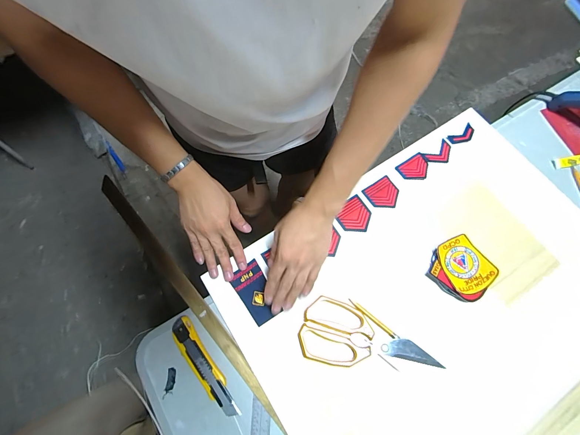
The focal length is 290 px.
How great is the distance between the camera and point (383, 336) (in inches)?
18.32

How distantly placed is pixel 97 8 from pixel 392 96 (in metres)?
0.281

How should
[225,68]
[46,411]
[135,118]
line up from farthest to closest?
[46,411] → [135,118] → [225,68]

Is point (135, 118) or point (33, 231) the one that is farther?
point (33, 231)

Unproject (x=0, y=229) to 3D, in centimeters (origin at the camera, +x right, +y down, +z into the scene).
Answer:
(-129.5, 5.4, 128.7)

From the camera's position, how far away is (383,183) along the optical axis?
0.565 metres

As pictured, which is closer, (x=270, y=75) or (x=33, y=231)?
(x=270, y=75)

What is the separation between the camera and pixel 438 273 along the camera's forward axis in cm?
50.0

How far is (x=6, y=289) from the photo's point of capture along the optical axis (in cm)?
120.4

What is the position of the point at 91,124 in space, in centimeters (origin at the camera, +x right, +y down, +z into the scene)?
(-100.0, -46.9, 144.7)

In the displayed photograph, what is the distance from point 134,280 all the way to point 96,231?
1.009 feet

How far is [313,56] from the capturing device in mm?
269

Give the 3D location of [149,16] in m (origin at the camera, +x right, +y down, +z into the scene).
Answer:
(-0.103, -0.147, 0.209)

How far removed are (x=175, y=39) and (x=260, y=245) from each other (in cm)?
34.5

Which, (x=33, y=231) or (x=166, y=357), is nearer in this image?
(x=166, y=357)

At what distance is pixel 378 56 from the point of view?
1.066 ft

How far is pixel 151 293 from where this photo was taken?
1205 millimetres

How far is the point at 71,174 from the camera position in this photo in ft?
4.493

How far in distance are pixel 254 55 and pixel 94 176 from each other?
1486mm

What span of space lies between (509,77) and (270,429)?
6.905 ft

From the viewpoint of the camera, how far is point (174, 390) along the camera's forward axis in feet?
1.458

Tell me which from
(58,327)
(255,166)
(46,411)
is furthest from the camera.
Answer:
(58,327)

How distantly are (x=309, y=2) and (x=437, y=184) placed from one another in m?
0.477
